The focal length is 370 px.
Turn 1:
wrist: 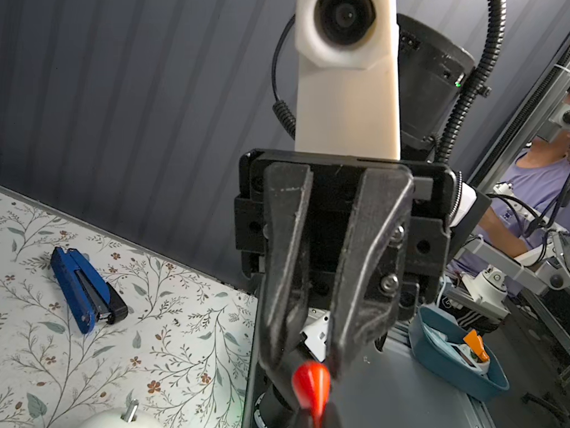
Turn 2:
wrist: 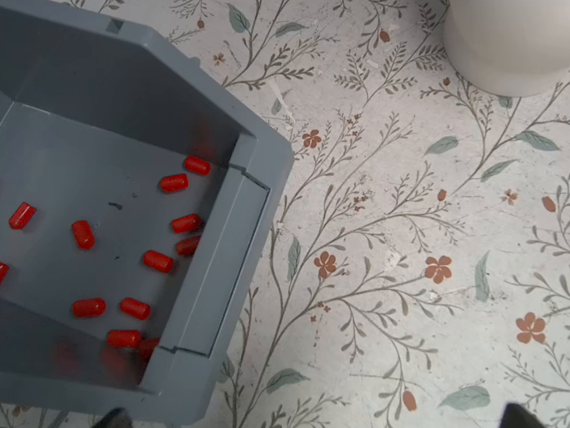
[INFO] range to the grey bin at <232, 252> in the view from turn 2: 20.2 cm
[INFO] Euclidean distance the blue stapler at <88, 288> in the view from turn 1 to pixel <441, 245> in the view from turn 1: 56.8 cm
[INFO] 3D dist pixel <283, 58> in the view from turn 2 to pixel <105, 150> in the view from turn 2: 15.2 cm
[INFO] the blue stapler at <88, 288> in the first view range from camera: 59.2 cm
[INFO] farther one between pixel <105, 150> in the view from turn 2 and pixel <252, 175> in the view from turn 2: Pixel <105, 150> in the view from turn 2
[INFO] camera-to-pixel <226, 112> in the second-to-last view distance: 69.2 cm
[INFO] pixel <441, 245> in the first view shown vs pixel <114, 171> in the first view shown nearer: Pixel <441, 245> in the first view shown
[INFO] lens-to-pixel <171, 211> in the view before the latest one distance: 78.3 cm
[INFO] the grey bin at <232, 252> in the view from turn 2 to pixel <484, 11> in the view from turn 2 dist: 20.2 cm
